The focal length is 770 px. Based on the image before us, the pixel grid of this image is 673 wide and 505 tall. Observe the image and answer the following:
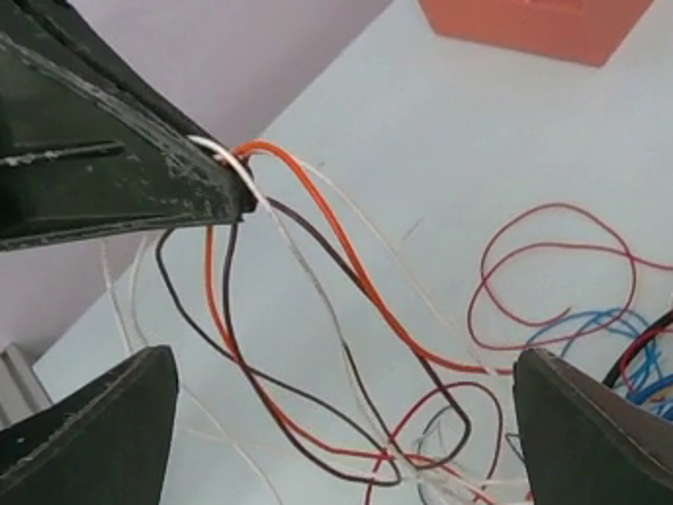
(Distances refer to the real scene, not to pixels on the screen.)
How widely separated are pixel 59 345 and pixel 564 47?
53.4cm

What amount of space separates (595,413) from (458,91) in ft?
2.012

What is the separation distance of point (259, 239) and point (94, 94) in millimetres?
497

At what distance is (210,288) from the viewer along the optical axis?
2.179ft

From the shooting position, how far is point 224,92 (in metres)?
0.799

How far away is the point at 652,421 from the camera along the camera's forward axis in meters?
0.100

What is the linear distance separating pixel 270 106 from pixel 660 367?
1.702 ft

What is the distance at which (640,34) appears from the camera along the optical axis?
62.7 centimetres

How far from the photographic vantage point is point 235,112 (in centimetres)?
81.6

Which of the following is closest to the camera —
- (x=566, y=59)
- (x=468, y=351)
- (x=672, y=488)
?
(x=672, y=488)

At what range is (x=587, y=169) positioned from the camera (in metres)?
0.569

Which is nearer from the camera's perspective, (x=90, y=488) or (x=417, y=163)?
(x=90, y=488)

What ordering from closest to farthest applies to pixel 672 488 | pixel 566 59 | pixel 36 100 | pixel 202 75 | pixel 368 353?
pixel 672 488
pixel 36 100
pixel 368 353
pixel 566 59
pixel 202 75

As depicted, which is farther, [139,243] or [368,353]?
[139,243]

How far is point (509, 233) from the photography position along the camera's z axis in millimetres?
567

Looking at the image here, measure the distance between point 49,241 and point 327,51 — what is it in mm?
680

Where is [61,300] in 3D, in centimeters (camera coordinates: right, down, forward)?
(-28.2, 5.0, 78.8)

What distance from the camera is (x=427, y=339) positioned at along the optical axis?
0.546 metres

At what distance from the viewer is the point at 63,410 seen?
0.107 m

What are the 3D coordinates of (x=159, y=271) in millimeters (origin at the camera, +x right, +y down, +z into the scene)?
(-169, 18, 733)

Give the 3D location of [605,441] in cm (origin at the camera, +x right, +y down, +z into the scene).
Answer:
(3.4, 2.4, 9.4)

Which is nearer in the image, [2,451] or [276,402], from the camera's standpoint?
[2,451]

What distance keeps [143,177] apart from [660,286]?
384 millimetres
